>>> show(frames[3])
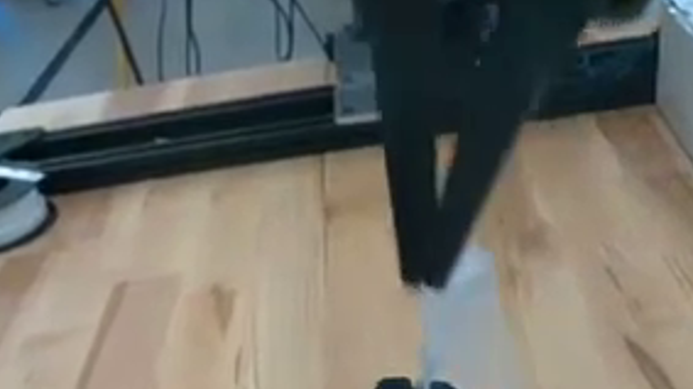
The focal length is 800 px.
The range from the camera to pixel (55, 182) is 23.1in.
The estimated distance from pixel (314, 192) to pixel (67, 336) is 7.2in.
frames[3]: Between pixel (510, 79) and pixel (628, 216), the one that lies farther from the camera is pixel (628, 216).
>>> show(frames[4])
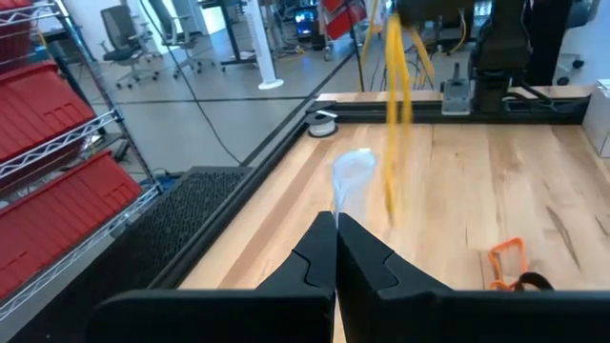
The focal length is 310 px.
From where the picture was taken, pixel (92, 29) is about 192.0in away.
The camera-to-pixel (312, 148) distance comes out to 24.6in.
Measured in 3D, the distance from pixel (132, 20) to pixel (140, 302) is 241.7in.
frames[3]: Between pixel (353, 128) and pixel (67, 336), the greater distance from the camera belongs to pixel (353, 128).
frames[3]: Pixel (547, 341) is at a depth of 15.0in.
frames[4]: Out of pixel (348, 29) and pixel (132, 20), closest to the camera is pixel (348, 29).
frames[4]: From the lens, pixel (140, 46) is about 195.1in away.
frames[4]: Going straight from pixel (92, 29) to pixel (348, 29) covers 163.2in.
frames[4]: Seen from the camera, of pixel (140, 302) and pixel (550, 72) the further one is pixel (550, 72).
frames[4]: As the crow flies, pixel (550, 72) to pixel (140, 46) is 221.3in.
